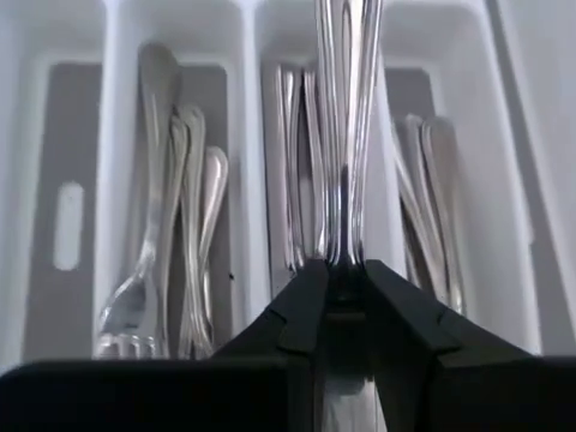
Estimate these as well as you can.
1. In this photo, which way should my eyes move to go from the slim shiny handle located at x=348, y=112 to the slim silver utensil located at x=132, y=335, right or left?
left
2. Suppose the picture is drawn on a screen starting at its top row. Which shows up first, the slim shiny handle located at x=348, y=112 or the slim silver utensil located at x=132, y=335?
the slim shiny handle
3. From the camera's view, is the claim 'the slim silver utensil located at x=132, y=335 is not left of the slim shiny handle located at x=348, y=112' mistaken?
yes
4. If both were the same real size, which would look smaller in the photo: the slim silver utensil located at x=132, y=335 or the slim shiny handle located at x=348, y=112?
the slim silver utensil
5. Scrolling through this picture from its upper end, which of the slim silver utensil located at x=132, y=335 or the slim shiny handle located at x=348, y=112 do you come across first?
the slim shiny handle
